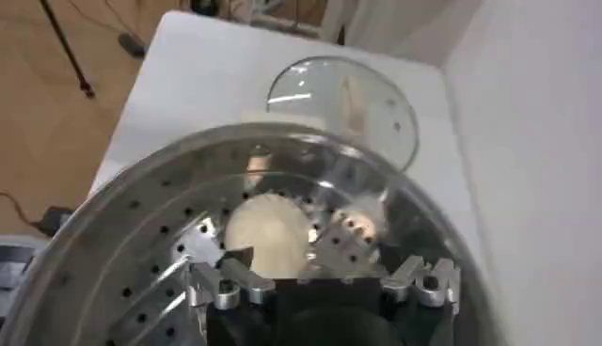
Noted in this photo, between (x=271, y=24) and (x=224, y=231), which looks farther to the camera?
(x=271, y=24)

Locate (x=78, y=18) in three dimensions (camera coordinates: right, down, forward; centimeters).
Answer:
(-110.5, -78.2, 148.9)

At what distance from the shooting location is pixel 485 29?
1.802ft

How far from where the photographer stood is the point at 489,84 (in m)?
0.525

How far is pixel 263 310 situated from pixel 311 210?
7.16 inches

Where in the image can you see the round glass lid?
(344, 103)

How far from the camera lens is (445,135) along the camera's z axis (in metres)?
0.587

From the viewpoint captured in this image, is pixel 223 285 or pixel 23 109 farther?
pixel 23 109

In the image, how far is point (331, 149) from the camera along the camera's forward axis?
10.15 inches

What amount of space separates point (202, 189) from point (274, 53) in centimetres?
42.3

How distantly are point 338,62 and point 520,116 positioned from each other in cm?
34.1

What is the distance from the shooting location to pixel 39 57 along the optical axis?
1331 mm

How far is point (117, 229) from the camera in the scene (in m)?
0.230

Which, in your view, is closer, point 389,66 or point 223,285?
point 223,285

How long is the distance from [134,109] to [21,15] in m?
1.539

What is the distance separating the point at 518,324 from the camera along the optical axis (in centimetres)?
41.7

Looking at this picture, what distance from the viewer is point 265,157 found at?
0.279m

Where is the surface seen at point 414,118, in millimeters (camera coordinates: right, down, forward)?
(213, -112, 588)
